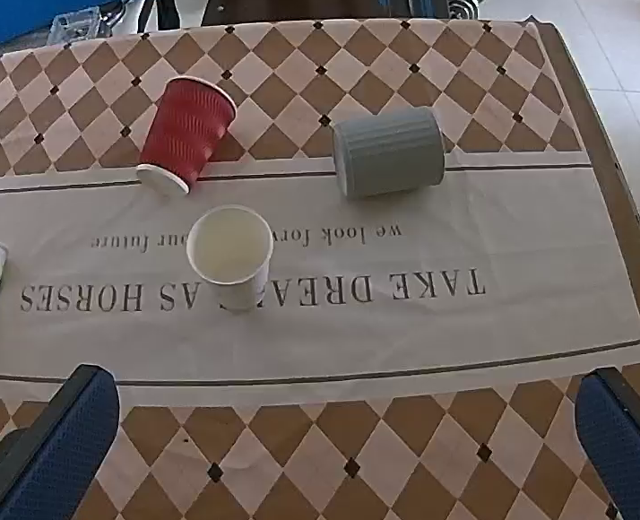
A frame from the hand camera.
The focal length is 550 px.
Between the red ribbed cup at (186, 134) and the grey ribbed cup at (388, 151), how far is it? Answer in a sentence.
Answer: The vector from the grey ribbed cup at (388, 151) to the red ribbed cup at (186, 134) has a length of 20.9cm.
Assess if point (116, 468) is at a larger distance from the camera than the red ribbed cup at (186, 134).
Answer: no
camera to the grey ribbed cup at (388, 151) distance pls
Answer in a sentence.
Answer: The estimated depth of the grey ribbed cup at (388, 151) from the camera is 53.3cm.
More than 70cm between the camera and point (134, 290)?
Answer: no
